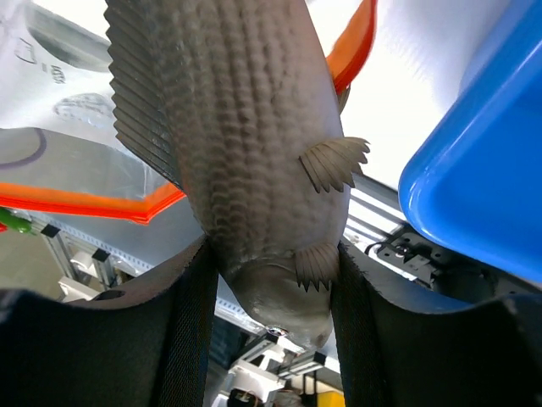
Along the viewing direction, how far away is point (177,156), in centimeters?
Maybe 11.3 centimeters.

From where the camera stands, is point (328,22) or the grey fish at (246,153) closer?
The grey fish at (246,153) is nearer.

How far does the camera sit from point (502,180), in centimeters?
I'd estimate 21.2 centimeters.

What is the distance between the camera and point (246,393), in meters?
Its depth is about 0.923 meters.

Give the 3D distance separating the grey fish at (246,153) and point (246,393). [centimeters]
About 99.2 centimeters.

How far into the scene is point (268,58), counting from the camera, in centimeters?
Looks like 9.4 centimeters.

